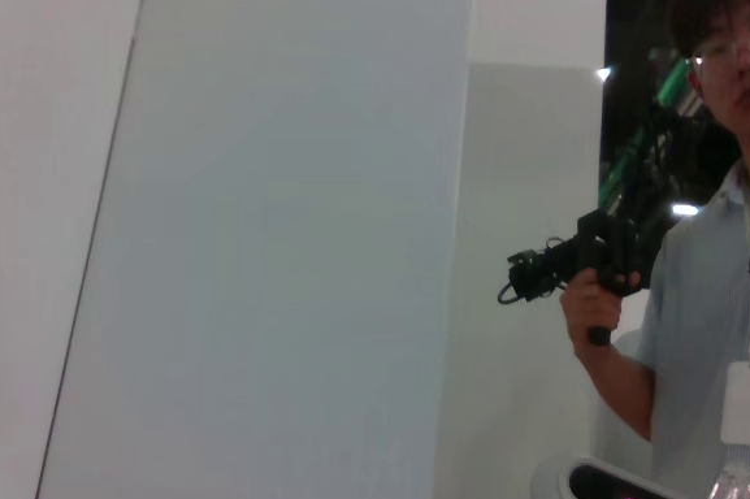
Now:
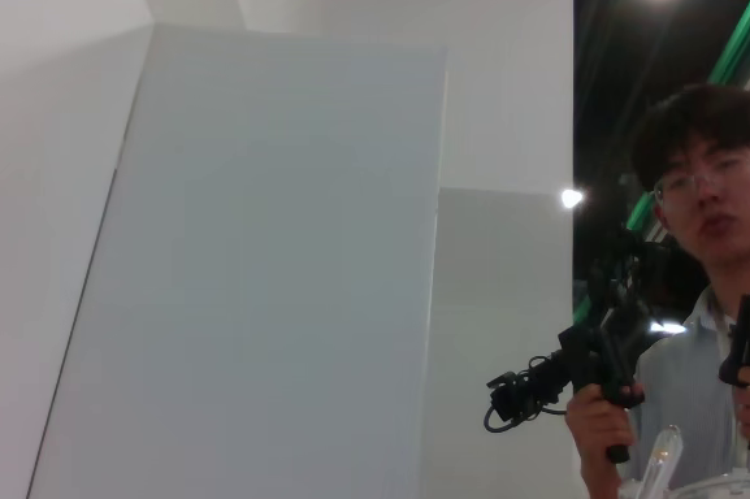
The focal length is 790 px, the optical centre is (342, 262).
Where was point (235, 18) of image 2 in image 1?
out of view
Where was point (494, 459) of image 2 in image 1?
[513, 335]
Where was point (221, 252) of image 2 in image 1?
[245, 126]
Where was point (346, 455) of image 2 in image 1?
[373, 327]
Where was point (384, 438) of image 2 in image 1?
[410, 311]
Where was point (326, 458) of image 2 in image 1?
[353, 329]
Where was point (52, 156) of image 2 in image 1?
[69, 22]
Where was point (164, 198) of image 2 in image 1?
[184, 68]
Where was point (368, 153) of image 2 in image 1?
[395, 20]
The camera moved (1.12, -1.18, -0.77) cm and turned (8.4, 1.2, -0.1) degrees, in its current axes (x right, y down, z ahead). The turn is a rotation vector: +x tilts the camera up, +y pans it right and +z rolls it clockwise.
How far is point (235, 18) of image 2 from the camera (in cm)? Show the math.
Match in image 1: out of view, so can't triangulate
Estimated depth ≈ 147.7 cm
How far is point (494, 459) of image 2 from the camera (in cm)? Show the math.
Match in image 1: (513, 335)
Lens distortion: small
Without the rotation = (513, 335) rotated by (-8.4, -1.2, 0.1) degrees = (500, 454)
Shift in x = 500 - 494 = 6 px, too small to triangulate
Estimated depth ≈ 162.8 cm
